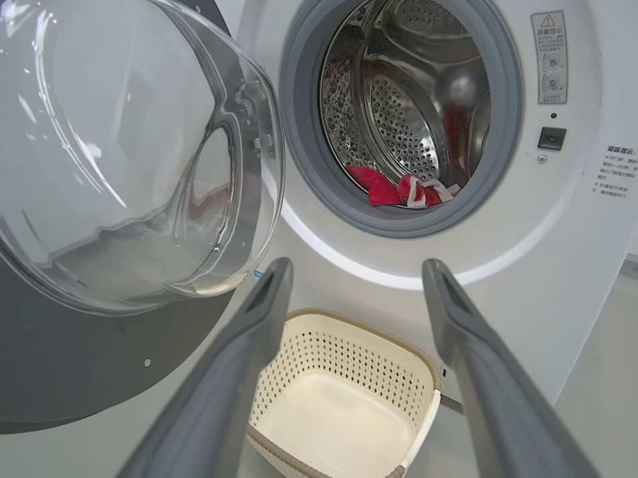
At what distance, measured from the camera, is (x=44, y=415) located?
0.23 m

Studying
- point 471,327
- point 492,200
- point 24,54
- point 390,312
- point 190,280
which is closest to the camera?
point 471,327

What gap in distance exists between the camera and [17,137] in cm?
19.4

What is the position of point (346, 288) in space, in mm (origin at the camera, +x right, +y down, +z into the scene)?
(46, 81, 549)

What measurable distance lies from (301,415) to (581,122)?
1.814 feet

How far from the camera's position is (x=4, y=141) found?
191 millimetres

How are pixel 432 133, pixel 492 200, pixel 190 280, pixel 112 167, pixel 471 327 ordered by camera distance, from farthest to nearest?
pixel 432 133 → pixel 492 200 → pixel 190 280 → pixel 112 167 → pixel 471 327

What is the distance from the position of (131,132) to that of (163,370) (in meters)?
0.23

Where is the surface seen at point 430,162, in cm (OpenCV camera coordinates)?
(25.8, -17.7, 74.9)

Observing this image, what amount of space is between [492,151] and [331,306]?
37.4 cm

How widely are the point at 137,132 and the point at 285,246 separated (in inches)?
14.37

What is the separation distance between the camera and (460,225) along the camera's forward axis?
15.67 inches

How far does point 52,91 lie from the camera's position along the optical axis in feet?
0.66

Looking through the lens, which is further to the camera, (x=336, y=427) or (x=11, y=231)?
(x=336, y=427)

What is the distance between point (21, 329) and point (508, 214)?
431mm

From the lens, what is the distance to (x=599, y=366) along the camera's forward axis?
586 millimetres

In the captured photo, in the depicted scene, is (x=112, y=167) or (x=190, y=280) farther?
(x=190, y=280)

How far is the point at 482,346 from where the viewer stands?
0.07m

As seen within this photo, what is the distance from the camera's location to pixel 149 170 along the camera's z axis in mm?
255

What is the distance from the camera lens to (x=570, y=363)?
0.37 m

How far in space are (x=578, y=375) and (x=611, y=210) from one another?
459mm

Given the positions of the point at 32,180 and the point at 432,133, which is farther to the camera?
the point at 432,133

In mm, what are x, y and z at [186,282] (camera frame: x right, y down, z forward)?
(-110, 36, 286)
